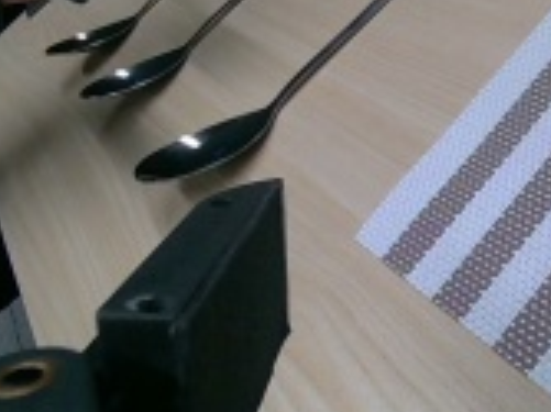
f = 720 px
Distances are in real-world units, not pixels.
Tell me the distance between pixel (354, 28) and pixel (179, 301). 21.3cm
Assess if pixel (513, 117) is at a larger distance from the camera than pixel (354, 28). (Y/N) N
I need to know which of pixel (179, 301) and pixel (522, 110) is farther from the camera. pixel (522, 110)
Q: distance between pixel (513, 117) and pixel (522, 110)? 0.3cm
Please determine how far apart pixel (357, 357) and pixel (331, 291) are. 2.4cm
